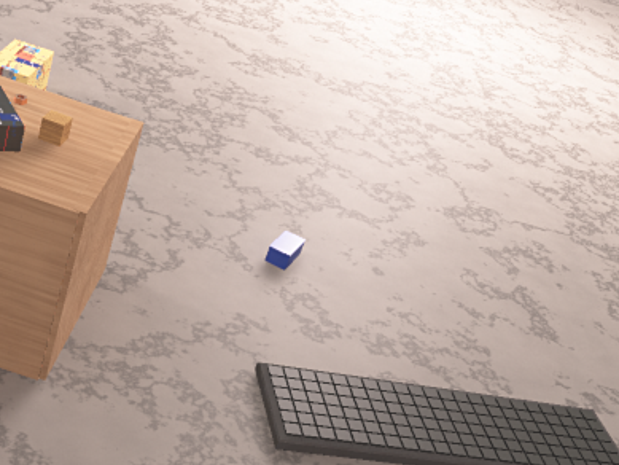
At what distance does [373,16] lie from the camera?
2.607 m

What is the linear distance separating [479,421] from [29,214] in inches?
22.37

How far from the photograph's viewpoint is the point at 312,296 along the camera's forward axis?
138.5 centimetres

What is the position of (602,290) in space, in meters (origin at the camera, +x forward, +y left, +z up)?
(1.677, -0.443, -0.089)

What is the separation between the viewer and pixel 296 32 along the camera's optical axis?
91.27 inches

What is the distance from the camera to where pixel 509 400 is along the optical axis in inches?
50.90

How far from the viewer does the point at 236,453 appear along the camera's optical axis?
1.073 metres

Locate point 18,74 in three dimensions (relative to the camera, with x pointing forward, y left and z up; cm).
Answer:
(151.6, 41.8, 22.8)

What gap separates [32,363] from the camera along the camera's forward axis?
1.059m

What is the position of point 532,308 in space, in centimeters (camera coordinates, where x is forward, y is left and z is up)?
(155.3, -31.4, -10.7)

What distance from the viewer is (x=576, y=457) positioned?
1233 millimetres

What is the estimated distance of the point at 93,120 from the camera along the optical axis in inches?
45.55

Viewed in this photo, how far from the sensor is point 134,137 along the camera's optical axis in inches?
45.33
